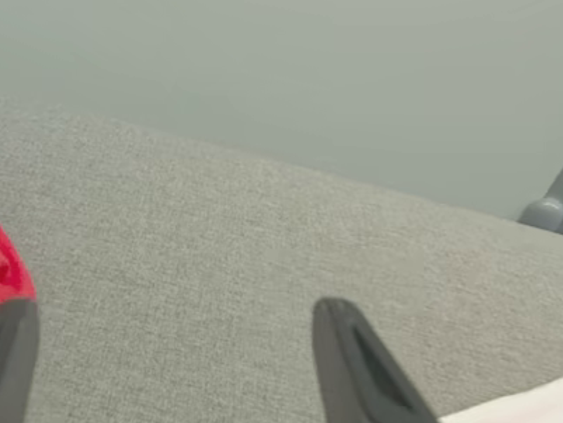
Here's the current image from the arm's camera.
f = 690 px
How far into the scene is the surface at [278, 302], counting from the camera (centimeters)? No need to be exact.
30
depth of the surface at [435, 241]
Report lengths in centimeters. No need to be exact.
39
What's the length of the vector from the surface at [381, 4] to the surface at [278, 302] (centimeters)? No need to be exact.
45
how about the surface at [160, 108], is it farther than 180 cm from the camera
No.
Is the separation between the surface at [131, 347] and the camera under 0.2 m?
No.
